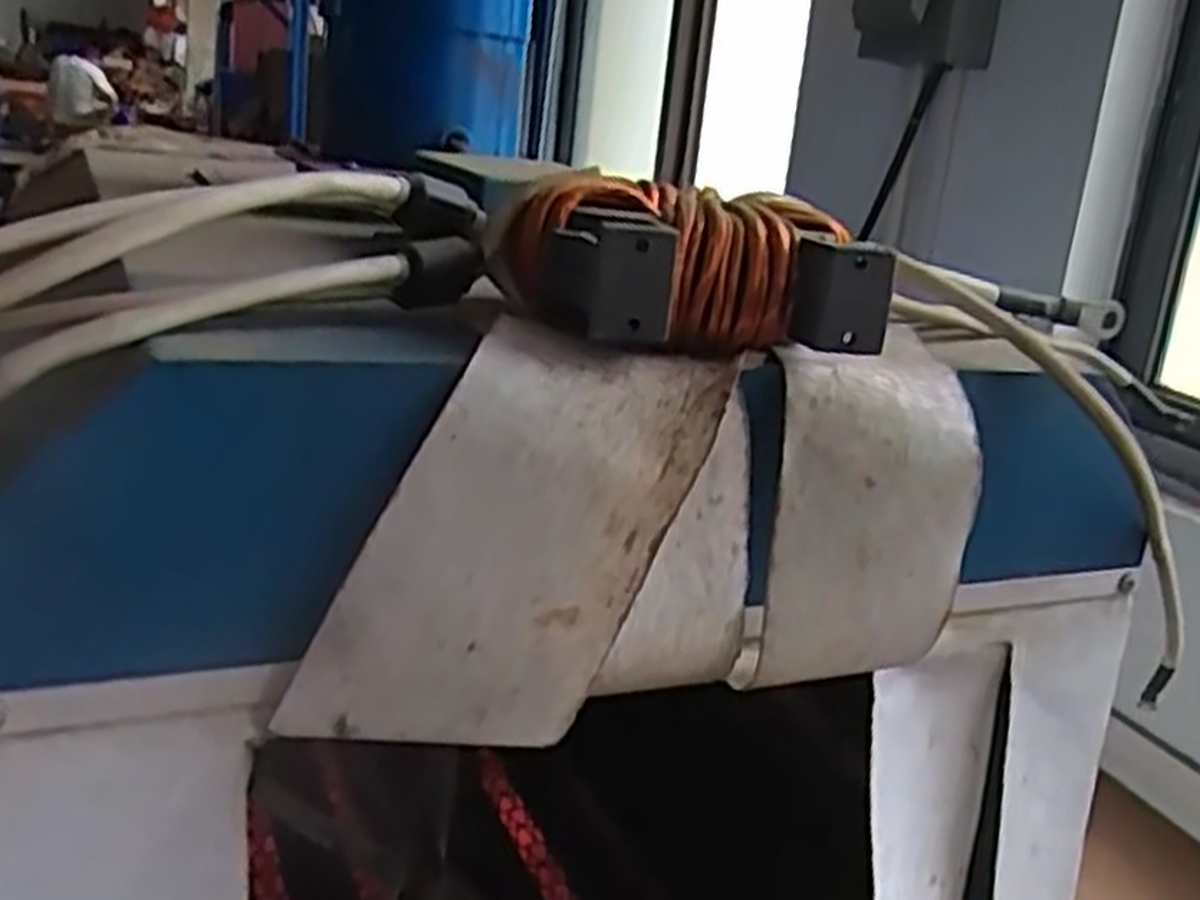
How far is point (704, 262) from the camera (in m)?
0.360
